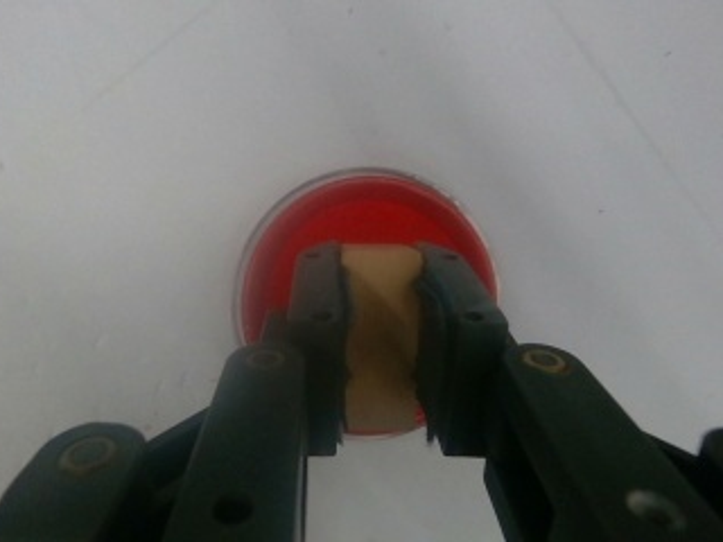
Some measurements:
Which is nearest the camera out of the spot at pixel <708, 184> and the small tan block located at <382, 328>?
The small tan block located at <382, 328> is closer.
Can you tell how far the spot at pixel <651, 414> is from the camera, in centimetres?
Its depth is about 18.3 cm.
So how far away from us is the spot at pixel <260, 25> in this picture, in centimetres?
Roughly 14.7 cm.
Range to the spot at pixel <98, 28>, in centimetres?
Around 13.8 cm.
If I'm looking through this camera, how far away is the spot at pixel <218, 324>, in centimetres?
I'd say 15.0 cm.
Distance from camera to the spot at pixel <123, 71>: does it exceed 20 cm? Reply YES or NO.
NO
